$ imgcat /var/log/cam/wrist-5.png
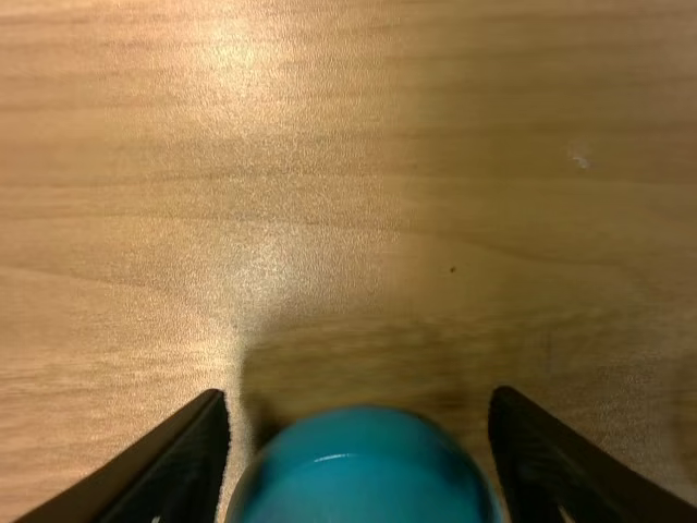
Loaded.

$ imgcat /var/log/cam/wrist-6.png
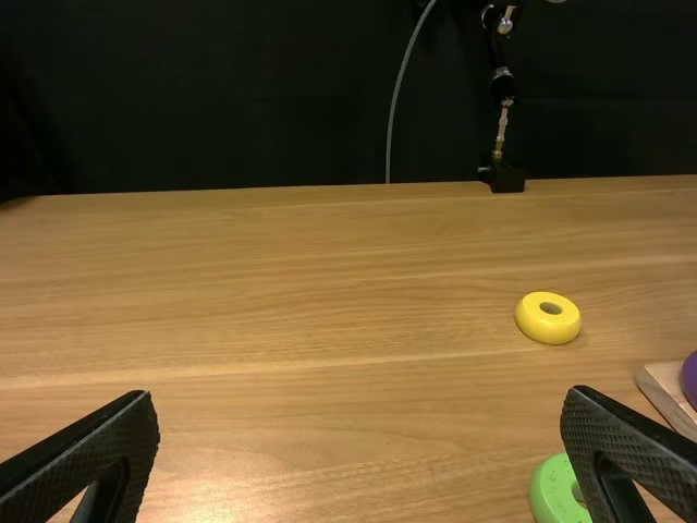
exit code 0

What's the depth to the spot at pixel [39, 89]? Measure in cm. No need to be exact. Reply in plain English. Maybe 59 centimeters.
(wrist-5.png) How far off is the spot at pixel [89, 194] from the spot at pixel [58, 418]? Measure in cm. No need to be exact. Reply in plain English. Close to 6 centimeters.
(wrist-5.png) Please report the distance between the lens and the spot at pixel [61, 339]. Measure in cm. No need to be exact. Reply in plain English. Looks like 10 centimeters.
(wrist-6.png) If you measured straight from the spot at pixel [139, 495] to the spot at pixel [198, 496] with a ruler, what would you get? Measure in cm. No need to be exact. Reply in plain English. Just about 18 centimeters.
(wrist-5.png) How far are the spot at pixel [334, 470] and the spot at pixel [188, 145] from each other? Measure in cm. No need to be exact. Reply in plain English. It comes to 8 centimeters.
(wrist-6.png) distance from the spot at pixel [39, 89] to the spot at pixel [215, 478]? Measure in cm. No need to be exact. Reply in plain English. Close to 63 centimeters.
